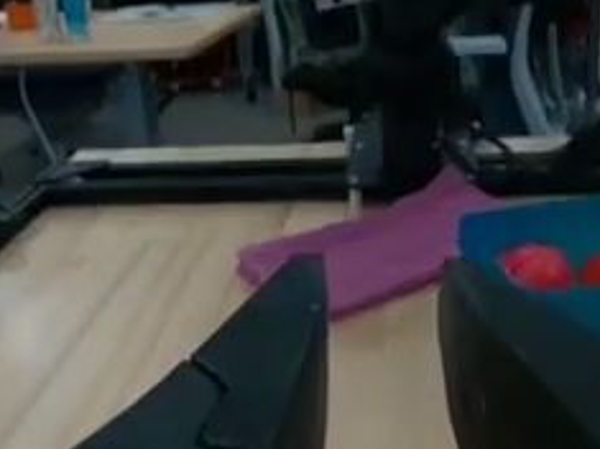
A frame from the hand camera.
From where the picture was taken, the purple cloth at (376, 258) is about 0.64 meters away.
